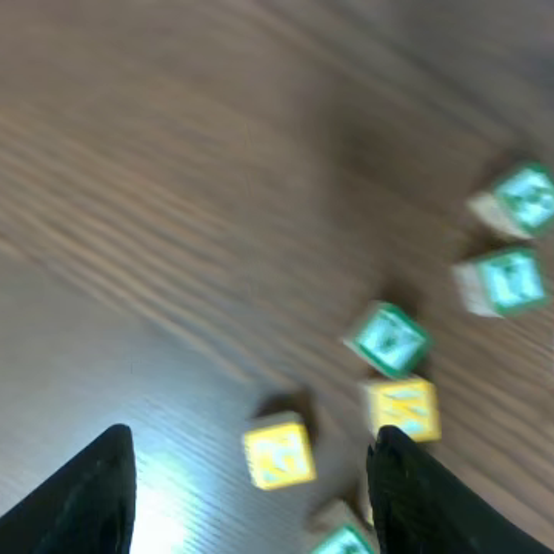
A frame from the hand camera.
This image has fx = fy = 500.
Input: Does the green cube at <499, 279> span more than 3 inches in width?
Output: No.
Input: In camera terms, the target is the green-topped cube at <387, 339>: what left/right, up/down and forward/back move should the yellow cube at <277, 440> make to get there? (Unit: inches)
Output: 2.3 inches to the right / 2.1 inches up / 0.0 inches forward.
Input: Someone wants to drag the yellow cube at <277, 440> to the green cube at <499, 279>. Do they drag it right or left in the picture?
Output: Right.
Input: Tell me whether the yellow cube at <277, 440> needs to go down or up in the image to reach the green cube at <499, 279>.
Output: Up.
